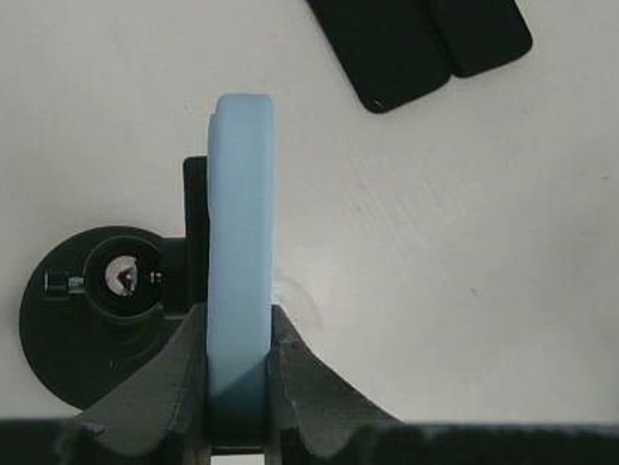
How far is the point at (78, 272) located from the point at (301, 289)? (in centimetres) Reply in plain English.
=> I get 14.2 cm.
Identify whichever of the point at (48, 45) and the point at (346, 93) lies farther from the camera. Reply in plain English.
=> The point at (346, 93), it's more distant.
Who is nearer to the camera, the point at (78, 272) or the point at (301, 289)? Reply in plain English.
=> The point at (78, 272) is nearer.
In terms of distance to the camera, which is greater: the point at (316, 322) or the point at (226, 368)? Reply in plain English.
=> I think the point at (316, 322).
